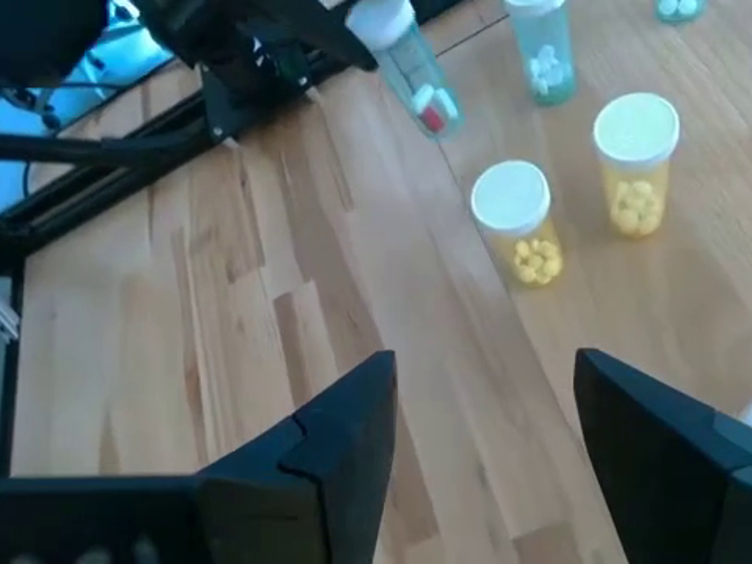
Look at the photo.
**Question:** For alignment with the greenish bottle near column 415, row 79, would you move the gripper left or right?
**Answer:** left

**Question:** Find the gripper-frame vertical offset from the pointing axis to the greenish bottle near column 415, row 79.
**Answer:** up: 6.1 centimetres

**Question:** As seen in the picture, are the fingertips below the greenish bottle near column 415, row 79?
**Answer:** yes

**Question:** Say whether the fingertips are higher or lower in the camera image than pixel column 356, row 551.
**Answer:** higher

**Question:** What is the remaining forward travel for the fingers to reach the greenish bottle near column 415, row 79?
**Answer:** roughly 15.9 centimetres

